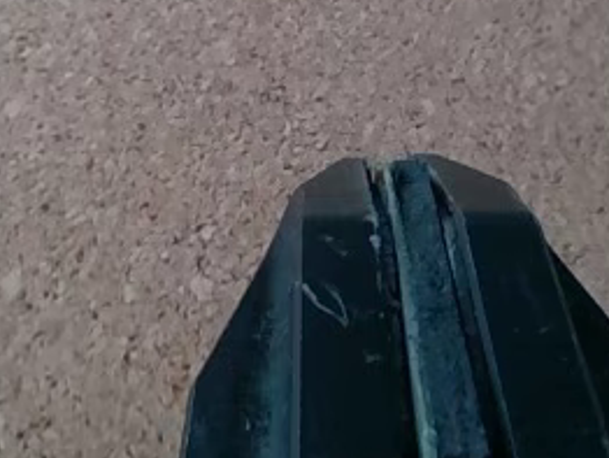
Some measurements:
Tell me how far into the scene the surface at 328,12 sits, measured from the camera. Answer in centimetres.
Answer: 19.0 centimetres
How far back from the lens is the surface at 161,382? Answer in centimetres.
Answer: 15.2 centimetres
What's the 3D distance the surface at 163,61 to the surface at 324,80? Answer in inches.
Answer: 1.3 inches
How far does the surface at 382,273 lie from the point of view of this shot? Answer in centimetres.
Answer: 7.3 centimetres
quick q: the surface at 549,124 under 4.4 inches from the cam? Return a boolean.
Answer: false
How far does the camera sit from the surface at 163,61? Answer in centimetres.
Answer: 18.4 centimetres
